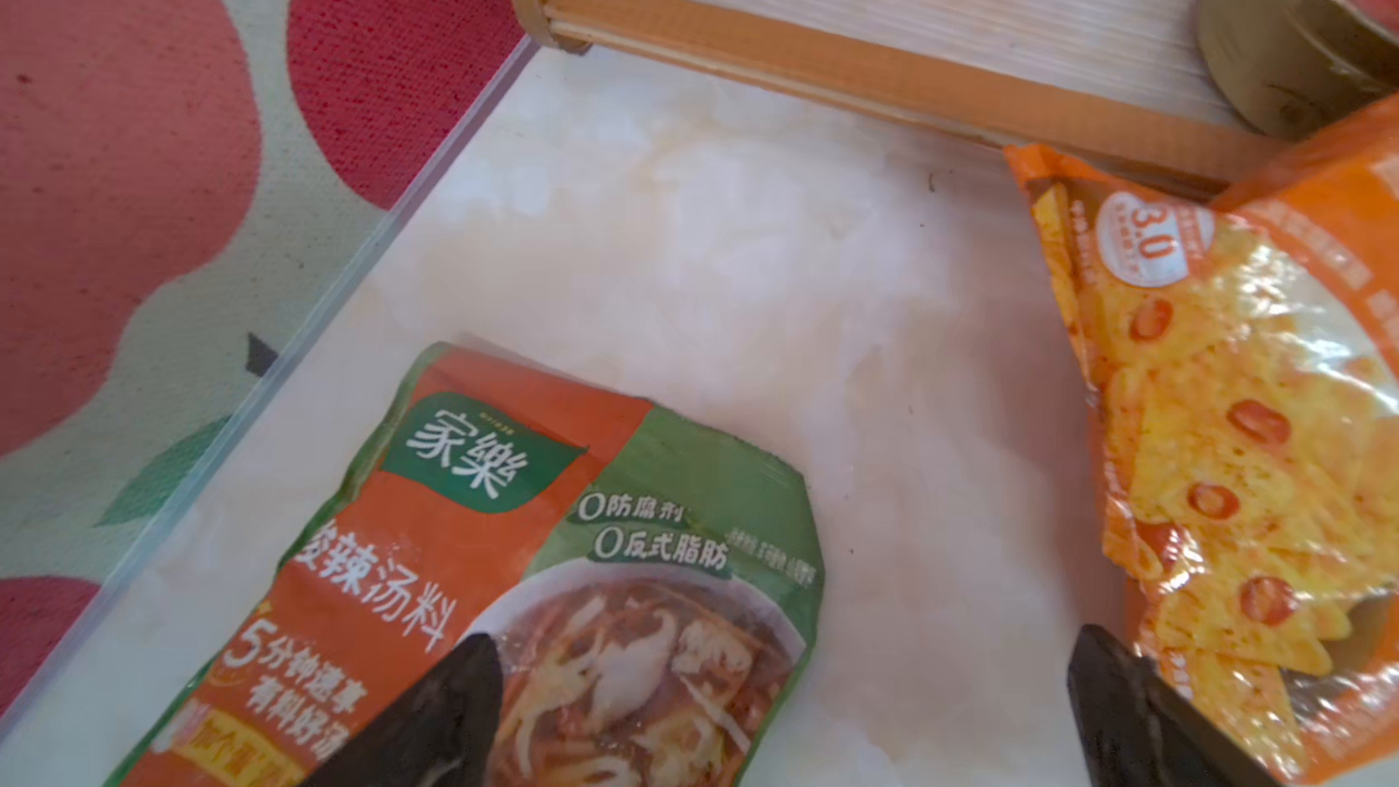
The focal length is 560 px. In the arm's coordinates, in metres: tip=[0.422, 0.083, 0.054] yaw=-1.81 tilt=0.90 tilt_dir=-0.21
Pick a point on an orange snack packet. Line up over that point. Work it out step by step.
Orange snack packet: at (1330, 342)
Spot straight below the gripper: (783, 644)
Error right in the picture ≈ 0.098 m
Error up in the picture ≈ 0.046 m
Picture right, in the arm's axes = (cos(yaw), sin(yaw)) = (cos(-1.81), sin(-1.81)) = (-0.237, -0.972)
Picture up, in the arm's axes = (-sin(yaw), cos(yaw)) = (0.972, -0.237)
Move = error right × picture right + error up × picture up = 0.098 × (-0.237, -0.972) + 0.046 × (0.972, -0.237) = (0.021, -0.106) m
Target = tip + move = (0.422, 0.083) + (0.021, -0.106) = (0.443, -0.023) m
Distance to move = √(0.021² + (-0.106)²) = 0.108 m
Already lined up (within 0.02 m)? 0.108 ≥ 0.02, so no
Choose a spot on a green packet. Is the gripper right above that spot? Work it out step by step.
Green packet: at (537, 513)
Spot straight below the gripper: (783, 644)
Error right in the picture ≈ -0.057 m
Error up in the picture ≈ 0.027 m
Picture right, in the arm's axes = (cos(yaw), sin(yaw)) = (cos(-1.81), sin(-1.81)) = (-0.237, -0.972)
Picture up, in the arm's axes = (-sin(yaw), cos(yaw)) = (0.972, -0.237)
Move = error right × picture right + error up × picture up = -0.057 × (-0.237, -0.972) + 0.027 × (0.972, -0.237) = (0.040, 0.049) m
Target = tip + move = (0.422, 0.083) + (0.040, 0.049) = (0.462, 0.132) m
Distance to move = √(0.040² + 0.049²) = 0.063 m
Lined up (within 0.02 m)? 0.063 ≥ 0.02, so no
